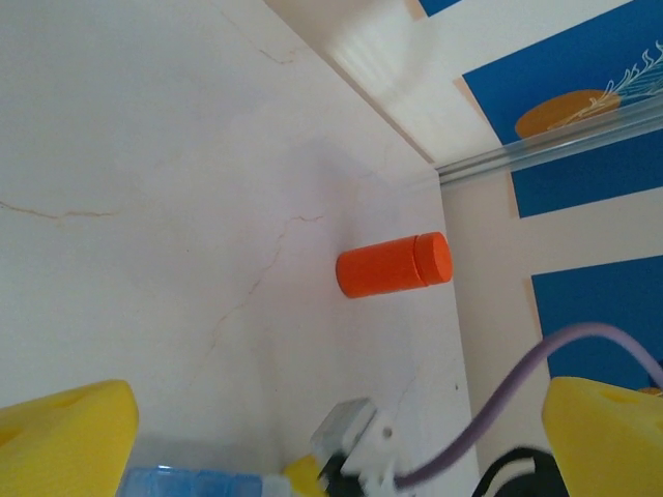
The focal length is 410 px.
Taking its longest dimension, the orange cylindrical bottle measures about 11.8 cm.
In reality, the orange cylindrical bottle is 4.9 cm wide.
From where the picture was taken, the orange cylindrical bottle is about 39.5 cm away.
